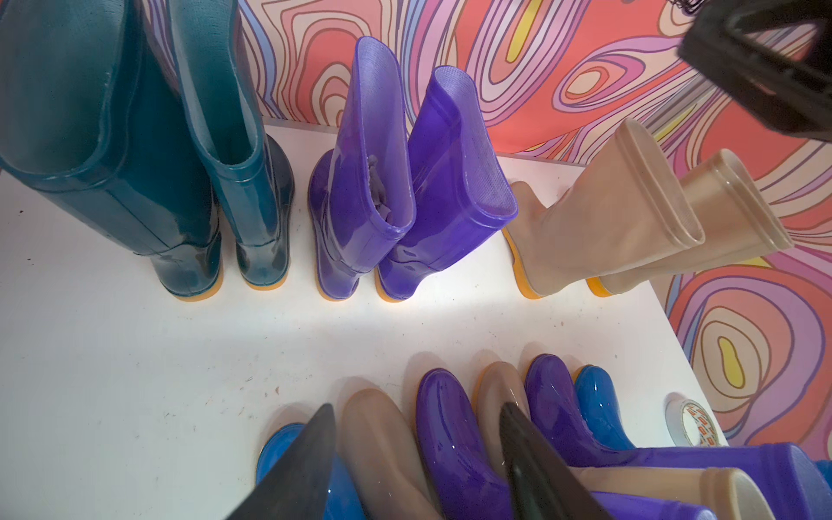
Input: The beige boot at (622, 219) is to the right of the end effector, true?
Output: yes
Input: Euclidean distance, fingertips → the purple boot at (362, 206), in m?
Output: 0.137 m
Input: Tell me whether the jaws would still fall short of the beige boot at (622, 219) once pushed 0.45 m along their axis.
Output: no
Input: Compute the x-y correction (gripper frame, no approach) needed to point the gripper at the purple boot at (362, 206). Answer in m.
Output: 0.037 m left / 0.026 m up
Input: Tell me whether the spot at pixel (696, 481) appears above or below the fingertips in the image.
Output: below
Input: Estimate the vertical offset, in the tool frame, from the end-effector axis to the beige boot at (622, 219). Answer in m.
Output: 0.038 m down
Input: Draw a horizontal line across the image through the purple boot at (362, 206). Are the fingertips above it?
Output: no
